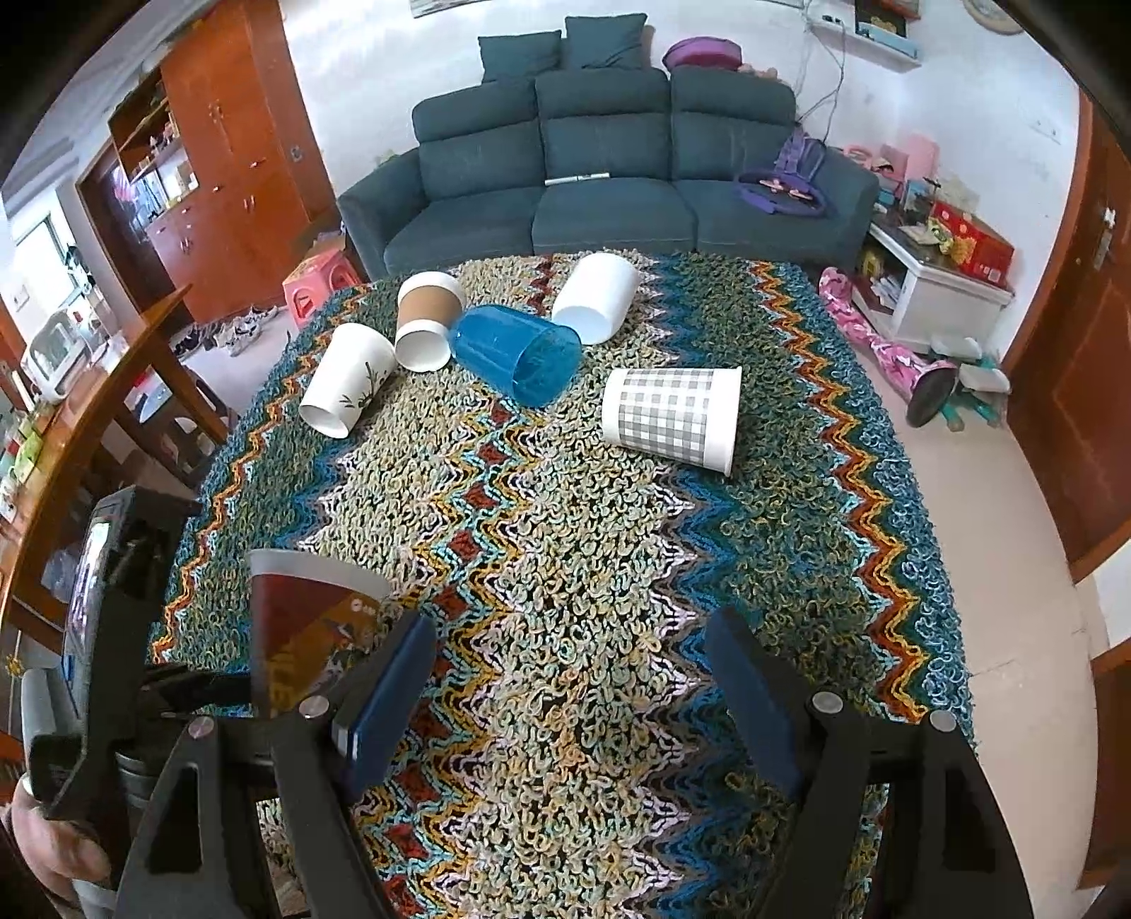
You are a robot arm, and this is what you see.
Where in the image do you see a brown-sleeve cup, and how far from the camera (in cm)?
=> (x=428, y=318), 34.1cm
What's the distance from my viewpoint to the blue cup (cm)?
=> 29.2cm
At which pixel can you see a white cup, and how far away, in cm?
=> (x=594, y=297), 33.9cm
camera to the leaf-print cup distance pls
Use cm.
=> 31.6cm
